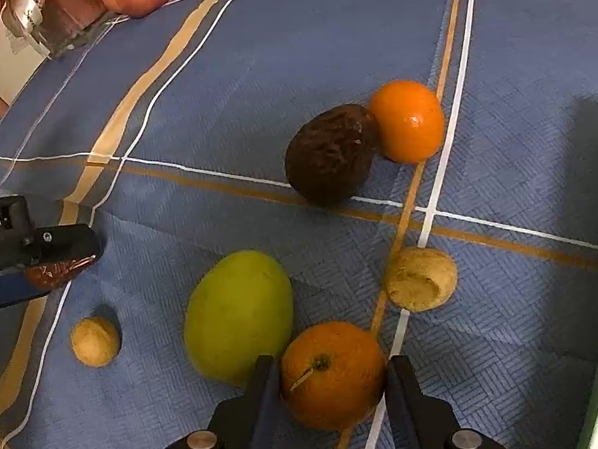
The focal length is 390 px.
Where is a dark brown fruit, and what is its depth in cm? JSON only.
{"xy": [328, 157], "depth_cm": 14.3}
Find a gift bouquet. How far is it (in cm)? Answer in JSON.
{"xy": [44, 4], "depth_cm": 29.3}
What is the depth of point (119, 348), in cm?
17.3
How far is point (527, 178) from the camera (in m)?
0.146
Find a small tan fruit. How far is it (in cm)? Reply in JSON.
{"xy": [420, 281], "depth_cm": 12.5}
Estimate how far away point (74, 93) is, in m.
0.323
